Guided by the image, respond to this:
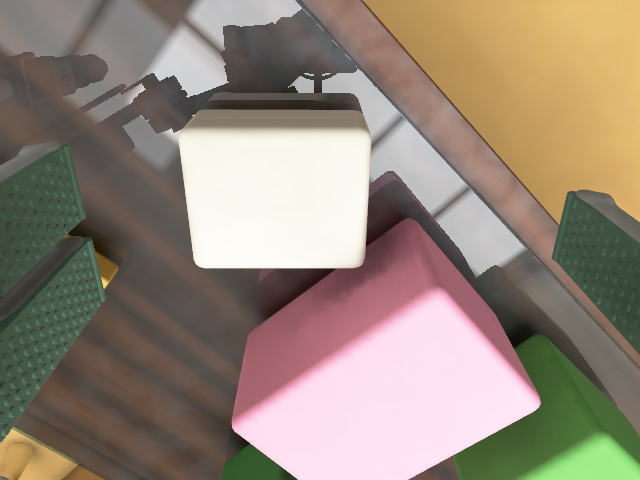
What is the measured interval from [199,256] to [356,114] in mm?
143

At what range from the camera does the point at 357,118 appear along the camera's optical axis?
32.6 cm

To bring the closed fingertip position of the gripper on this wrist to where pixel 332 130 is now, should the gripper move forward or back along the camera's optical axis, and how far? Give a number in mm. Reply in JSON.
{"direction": "forward", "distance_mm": 129}

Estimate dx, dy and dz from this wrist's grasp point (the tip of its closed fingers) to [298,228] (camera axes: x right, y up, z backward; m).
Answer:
(-0.016, 0.003, -0.155)

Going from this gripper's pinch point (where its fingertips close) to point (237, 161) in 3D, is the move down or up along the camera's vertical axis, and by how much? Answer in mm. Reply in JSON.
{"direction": "up", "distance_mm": 44}

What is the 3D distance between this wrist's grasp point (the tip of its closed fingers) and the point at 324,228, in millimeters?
155

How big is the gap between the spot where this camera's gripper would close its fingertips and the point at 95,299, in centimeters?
8.7

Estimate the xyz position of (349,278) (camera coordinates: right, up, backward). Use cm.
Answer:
(2.2, -2.9, -38.0)

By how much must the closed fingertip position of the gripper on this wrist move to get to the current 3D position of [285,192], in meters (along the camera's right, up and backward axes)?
(-0.024, 0.025, -0.143)

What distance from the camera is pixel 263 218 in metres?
0.327

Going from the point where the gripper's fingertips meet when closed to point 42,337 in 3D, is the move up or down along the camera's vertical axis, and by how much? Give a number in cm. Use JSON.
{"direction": "down", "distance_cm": 3.4}

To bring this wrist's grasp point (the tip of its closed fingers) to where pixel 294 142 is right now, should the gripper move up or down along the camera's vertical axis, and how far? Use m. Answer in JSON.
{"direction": "up", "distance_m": 0.054}

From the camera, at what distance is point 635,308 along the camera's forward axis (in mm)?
134

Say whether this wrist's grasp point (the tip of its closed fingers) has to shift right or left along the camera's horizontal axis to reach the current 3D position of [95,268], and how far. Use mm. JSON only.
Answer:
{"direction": "left", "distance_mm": 82}

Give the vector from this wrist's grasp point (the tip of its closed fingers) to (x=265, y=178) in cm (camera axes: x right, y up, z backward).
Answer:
(-3.6, 3.4, -13.9)

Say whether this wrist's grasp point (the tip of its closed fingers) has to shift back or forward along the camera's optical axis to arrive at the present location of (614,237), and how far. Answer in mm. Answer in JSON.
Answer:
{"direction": "back", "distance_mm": 33}

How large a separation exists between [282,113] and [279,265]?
4.06 inches

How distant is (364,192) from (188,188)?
11.2cm

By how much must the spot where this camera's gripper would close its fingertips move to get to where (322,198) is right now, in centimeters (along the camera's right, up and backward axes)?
(0.0, 2.2, -14.5)

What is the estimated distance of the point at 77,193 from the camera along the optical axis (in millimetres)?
167
